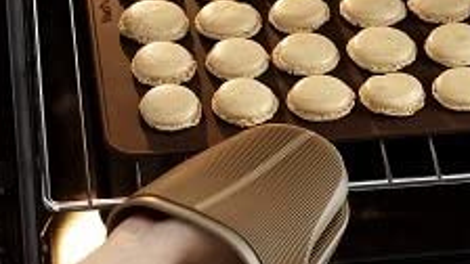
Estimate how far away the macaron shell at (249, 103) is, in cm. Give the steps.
Edges: (211, 103), (279, 103)
Physical size ≈ 6.9 cm
Size in pixels = 279 - 211 = 68 px
Focal length ≈ 2140 px
Depth = focal length * physical size / size in pixels = 2140 * 6.9 / 68 = 217.1 cm
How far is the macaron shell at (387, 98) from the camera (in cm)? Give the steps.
Edges: (358, 95), (425, 95)
Physical size ≈ 6.9 cm
Size in pixels = 425 - 358 = 67 px
Depth = focal length * physical size / size in pixels = 2140 * 6.9 / 67 = 220.4 cm
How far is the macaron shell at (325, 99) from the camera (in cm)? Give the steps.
Edges: (285, 99), (355, 99)
Physical size ≈ 7.2 cm
Size in pixels = 355 - 285 = 70 px
Depth = focal length * physical size / size in pixels = 2140 * 7.2 / 70 = 220.1 cm
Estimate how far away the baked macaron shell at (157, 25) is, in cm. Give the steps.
Edges: (118, 25), (188, 19)
Physical size ≈ 7.4 cm
Size in pixels = sqrt((188 - 118)^2 + (25 - 19)^2) = 70 px
Depth = focal length * physical size / size in pixels = 2140 * 7.4 / 70 = 226.2 cm
